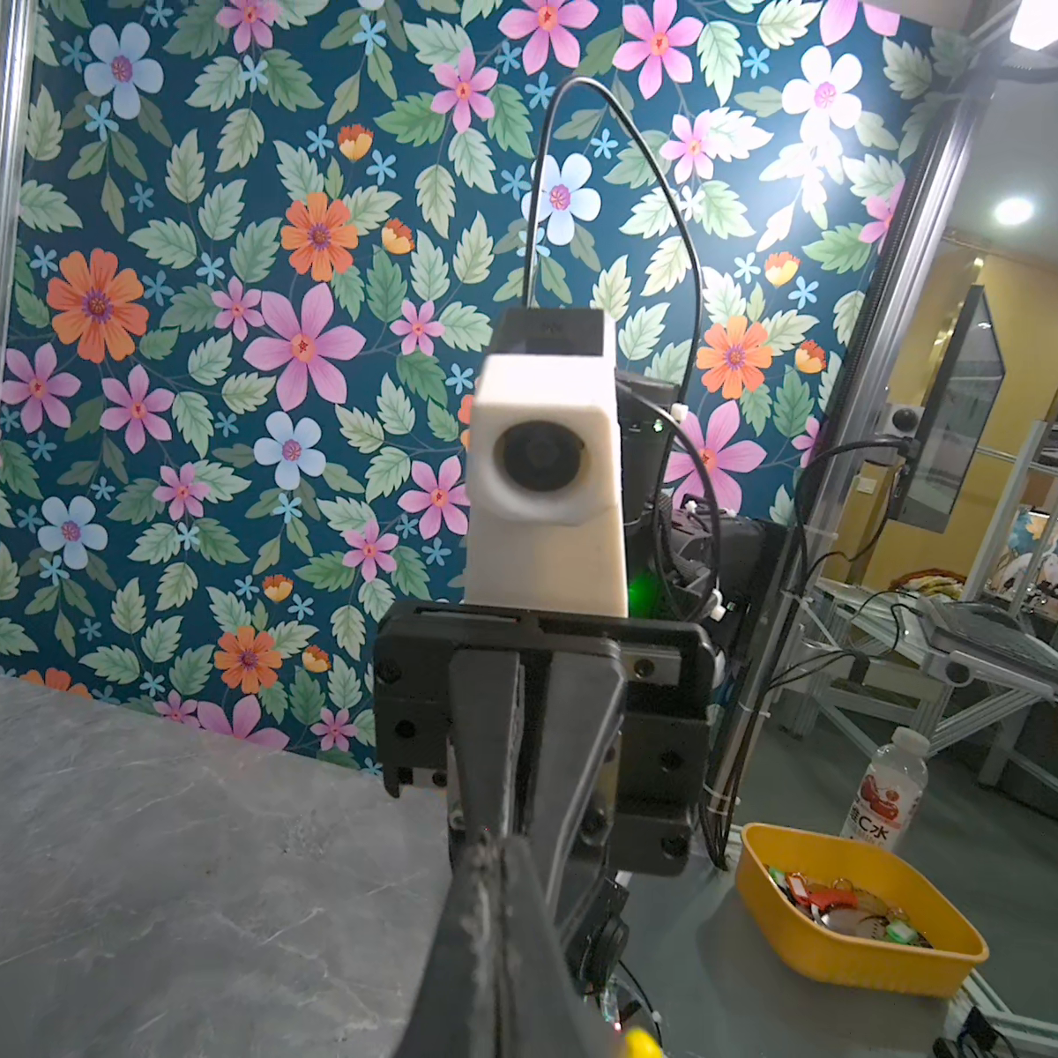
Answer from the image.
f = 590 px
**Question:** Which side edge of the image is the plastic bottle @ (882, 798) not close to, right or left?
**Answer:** left

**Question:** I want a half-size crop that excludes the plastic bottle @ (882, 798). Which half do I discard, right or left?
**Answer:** right

